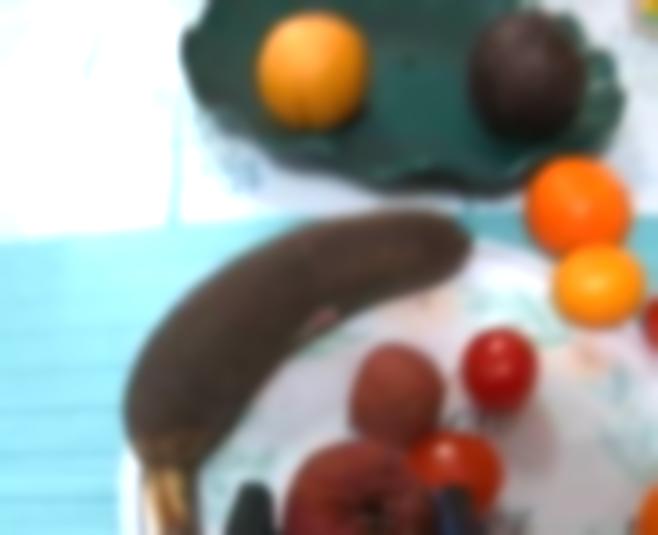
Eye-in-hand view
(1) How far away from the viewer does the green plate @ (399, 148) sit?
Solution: Approximately 11.3 inches.
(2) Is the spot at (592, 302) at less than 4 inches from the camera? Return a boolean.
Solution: false
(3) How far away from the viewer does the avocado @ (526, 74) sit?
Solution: Approximately 10.2 inches.
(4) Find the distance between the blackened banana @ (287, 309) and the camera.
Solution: About 7.7 inches from the camera.
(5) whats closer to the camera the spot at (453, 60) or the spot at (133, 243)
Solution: The spot at (133, 243) is closer.
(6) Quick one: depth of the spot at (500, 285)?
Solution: It's roughly 9.4 inches from the lens.
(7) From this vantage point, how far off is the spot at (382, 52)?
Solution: Roughly 13.5 inches from the viewpoint.
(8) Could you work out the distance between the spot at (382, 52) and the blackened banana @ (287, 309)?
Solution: Best guess: 8.2 inches.
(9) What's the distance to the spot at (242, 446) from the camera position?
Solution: The camera is 7.5 inches from the spot at (242, 446).
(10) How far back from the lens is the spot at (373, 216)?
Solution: Roughly 8.7 inches.
